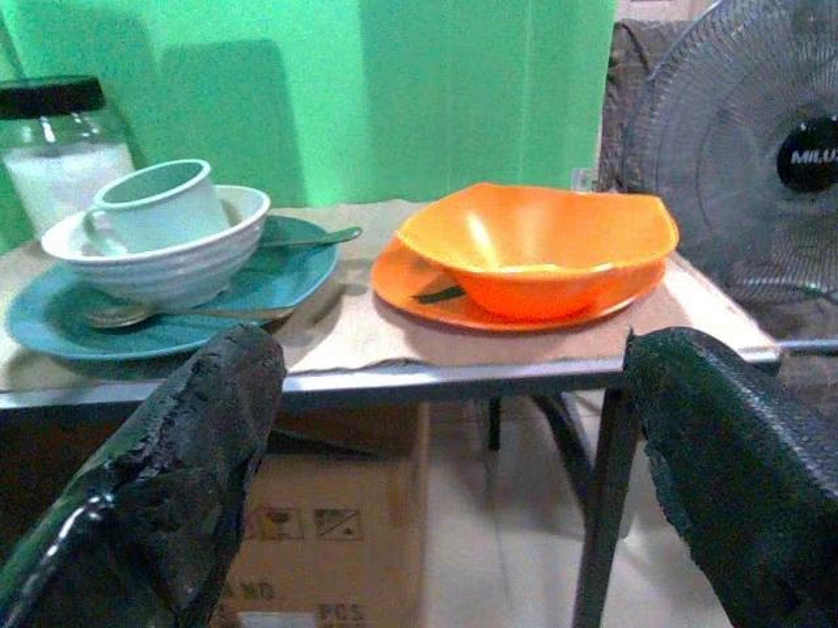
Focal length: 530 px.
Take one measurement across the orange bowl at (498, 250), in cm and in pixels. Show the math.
Physical span ≈ 15.6 cm
Endpoints: (404, 243), (657, 262)
Apparent span = sqrt((657 - 404)^2 + (262 - 243)^2) = 254 px
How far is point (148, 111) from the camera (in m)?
0.55
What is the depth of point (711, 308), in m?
0.37
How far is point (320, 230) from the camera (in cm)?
45.8
